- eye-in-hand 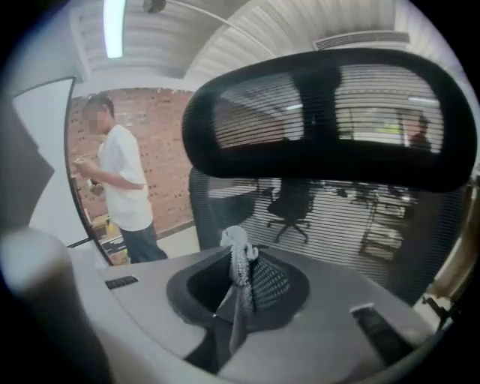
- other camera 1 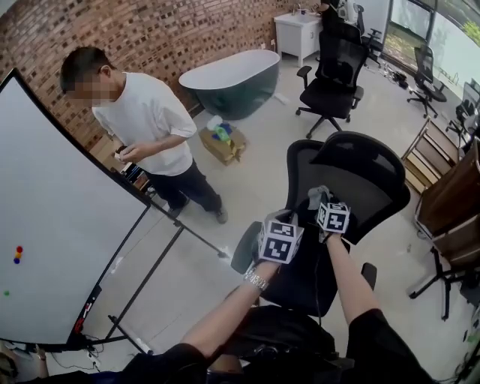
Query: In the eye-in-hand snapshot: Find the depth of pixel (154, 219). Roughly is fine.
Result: 57 in
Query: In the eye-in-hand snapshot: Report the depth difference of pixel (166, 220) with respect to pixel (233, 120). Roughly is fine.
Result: 57 in
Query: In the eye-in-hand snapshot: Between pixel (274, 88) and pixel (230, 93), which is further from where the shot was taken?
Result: pixel (230, 93)
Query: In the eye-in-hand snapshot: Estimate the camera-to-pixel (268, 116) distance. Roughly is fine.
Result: 4 in
